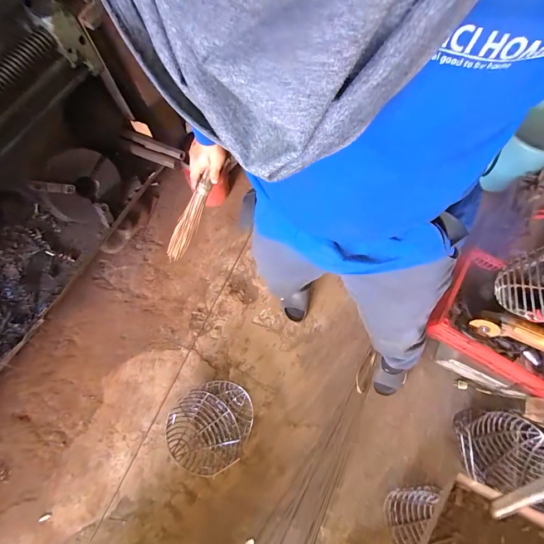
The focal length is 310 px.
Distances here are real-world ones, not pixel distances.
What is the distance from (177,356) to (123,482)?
0.447 metres

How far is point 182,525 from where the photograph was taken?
3.437 ft

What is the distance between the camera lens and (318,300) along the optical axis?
4.182 feet

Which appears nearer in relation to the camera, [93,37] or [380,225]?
[380,225]

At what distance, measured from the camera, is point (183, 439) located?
43.24 inches

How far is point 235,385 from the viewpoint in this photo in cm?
114.6

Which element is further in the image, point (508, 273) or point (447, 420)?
point (447, 420)

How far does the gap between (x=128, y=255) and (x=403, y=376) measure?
119.7 centimetres

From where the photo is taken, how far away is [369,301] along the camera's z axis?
645 millimetres

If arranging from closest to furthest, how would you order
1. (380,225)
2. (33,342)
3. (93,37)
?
(380,225) → (93,37) → (33,342)

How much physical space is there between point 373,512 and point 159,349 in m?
0.955

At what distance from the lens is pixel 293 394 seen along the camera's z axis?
1.180 m

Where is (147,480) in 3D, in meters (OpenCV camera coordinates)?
(-0.432, 0.726, 1.076)

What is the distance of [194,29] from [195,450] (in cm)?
123.0

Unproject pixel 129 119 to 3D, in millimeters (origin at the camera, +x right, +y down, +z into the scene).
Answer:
(-493, -527, 1069)

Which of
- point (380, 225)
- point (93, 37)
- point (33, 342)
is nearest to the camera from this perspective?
point (380, 225)

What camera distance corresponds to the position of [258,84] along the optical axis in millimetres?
155

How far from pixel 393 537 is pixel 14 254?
1602mm

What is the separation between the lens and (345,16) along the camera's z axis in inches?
4.62

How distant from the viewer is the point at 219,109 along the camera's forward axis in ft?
0.622

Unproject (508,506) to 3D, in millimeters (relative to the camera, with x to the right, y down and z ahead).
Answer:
(398, 394, 520)

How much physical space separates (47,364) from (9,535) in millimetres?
529

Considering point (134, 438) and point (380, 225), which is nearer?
point (380, 225)
